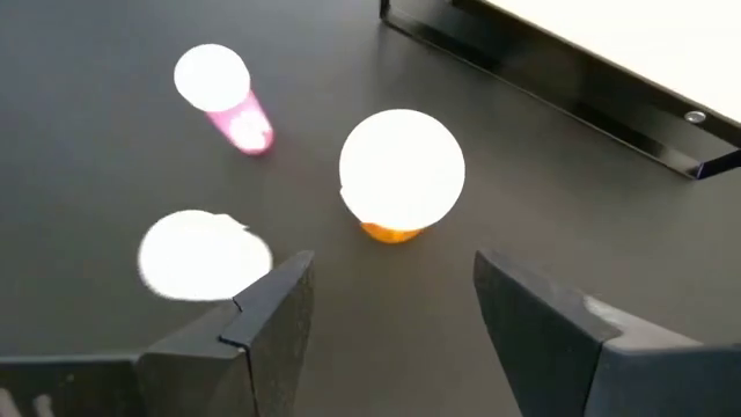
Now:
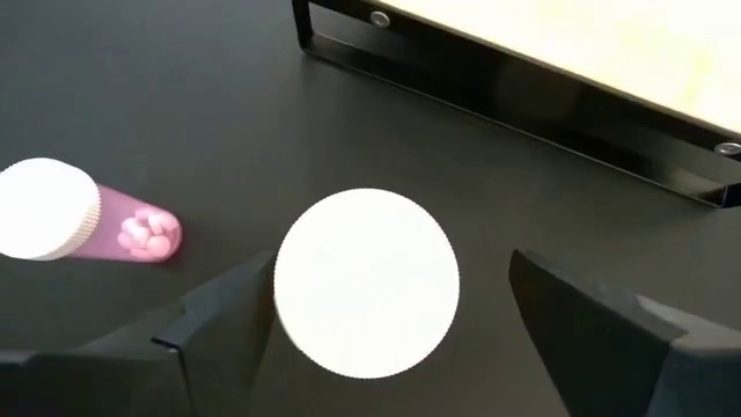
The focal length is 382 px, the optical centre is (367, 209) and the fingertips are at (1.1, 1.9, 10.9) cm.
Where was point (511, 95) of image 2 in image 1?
[536, 67]
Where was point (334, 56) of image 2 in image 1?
[404, 26]
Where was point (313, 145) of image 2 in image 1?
[378, 89]
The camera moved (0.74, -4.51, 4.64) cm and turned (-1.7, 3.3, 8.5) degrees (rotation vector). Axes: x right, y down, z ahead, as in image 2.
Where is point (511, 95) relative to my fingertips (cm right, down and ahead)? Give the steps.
Same point in image 1: (536, 67)
Lens distortion: small
Corrected for the turn = (536, 67) rotated by (1.7, -3.3, -8.5) degrees = (489, 36)
Disparity in y = 36 − 95 = -59 px
Pixels from centre = 36 − 209 = -173 px
Depth = (focal length × move down − pixels from centre × move ahead) ÷ disparity = (382 × (-4.51) − (-173) × 4.64) ÷ (-59) = (-1722.82 − (-802.72)) ÷ (-59) = -920.1 ÷ (-59) = 15.6 cm
Right of the camera = (x − centre x) × depth ÷ focal length = (511 − 367) × 15.6 ÷ 382 = 5.9 cm
Down from the camera = (y − centre y) × depth ÷ focal length = (95 − 209) × 15.6 ÷ 382 = -4.7 cm
Offset = (right, down, depth) − fingertips = (5.9, -4.7, 15.6) − (1.1, 1.9, 10.9) = (4.8, -6.6, 4.7) cm
Would closing now pinch that exact spot? no
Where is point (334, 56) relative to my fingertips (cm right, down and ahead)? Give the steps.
Same point in image 1: (404, 26)
Lens distortion: small
Corrected for the turn = (404, 26) rotated by (1.7, -3.3, -8.5) degrees = (354, 10)
Disparity in y = 10 − 56 = -46 px
Pixels from centre = 10 − 209 = -199 px
Depth = (focal length × move down − pixels from centre × move ahead) ÷ disparity = (382 × (-4.51) − (-199) × 4.64) ÷ (-46) = (-1722.82 − (-923.36)) ÷ (-46) = -799.46 ÷ (-46) = 17.4 cm
Right of the camera = (x − centre x) × depth ÷ focal length = (334 − 367) × 17.4 ÷ 382 = -1.5 cm
Down from the camera = (y − centre y) × depth ÷ focal length = (56 − 209) × 17.4 ÷ 382 = -7.0 cm
Offset = (right, down, depth) − fingertips = (-1.5, -7.0, 17.4) − (1.1, 1.9, 10.9) = (-2.6, -8.9, 6.5) cm
Would closing now pinch that exact spot? no
